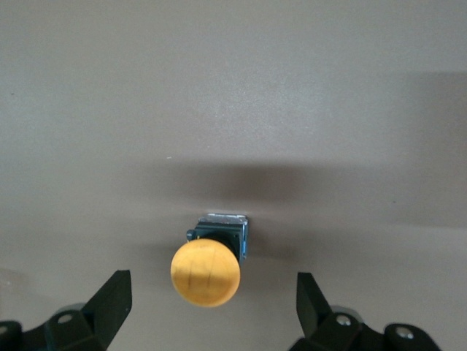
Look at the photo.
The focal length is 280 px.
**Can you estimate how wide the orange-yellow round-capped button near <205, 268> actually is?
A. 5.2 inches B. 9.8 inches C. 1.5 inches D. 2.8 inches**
C

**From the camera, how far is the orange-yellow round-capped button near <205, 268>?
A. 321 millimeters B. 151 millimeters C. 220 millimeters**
B

